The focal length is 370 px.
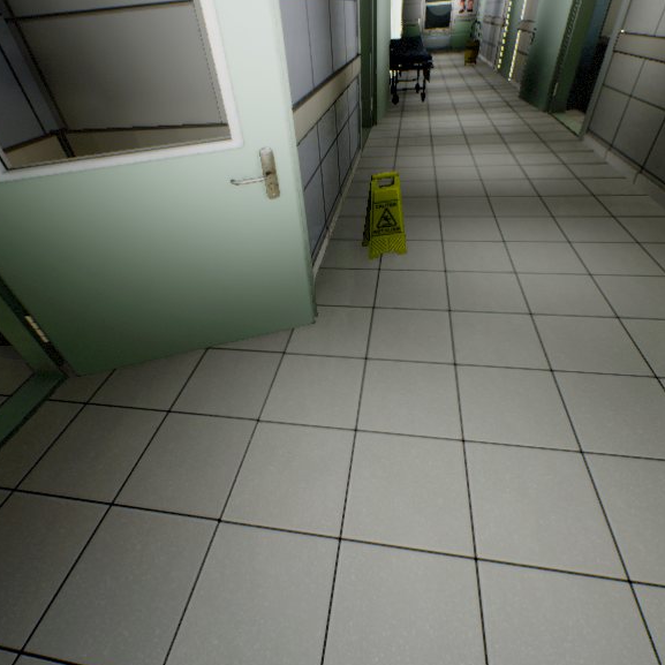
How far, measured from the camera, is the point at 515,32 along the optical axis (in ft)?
28.9

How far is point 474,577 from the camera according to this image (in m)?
1.27

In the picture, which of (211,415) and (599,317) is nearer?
(211,415)

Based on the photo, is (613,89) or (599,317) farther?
(613,89)

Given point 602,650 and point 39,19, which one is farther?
point 39,19

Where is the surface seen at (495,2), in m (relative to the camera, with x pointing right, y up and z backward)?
(4.96, 10.01, -11.43)

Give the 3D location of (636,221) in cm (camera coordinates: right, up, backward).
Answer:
(263, 95, -319)

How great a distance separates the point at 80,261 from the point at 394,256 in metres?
2.15

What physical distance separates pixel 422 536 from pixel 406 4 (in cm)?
1955

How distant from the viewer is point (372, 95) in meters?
6.19

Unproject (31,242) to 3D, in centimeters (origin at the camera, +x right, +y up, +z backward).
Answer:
(-135, 40, -168)

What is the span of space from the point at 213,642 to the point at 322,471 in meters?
0.68

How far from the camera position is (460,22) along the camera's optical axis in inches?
592

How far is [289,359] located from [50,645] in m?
1.50

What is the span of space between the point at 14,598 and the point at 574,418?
2.42 m

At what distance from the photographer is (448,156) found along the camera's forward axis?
4.98 meters

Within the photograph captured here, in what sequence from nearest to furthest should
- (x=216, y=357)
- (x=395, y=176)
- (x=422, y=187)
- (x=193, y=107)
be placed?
(x=193, y=107) < (x=216, y=357) < (x=395, y=176) < (x=422, y=187)

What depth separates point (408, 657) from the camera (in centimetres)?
112

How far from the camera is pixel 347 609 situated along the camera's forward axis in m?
1.23

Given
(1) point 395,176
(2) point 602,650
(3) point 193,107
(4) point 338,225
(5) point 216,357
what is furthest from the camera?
(4) point 338,225

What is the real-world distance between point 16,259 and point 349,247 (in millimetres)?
2236

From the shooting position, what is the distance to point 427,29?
15.4 metres

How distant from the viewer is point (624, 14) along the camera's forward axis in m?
4.22
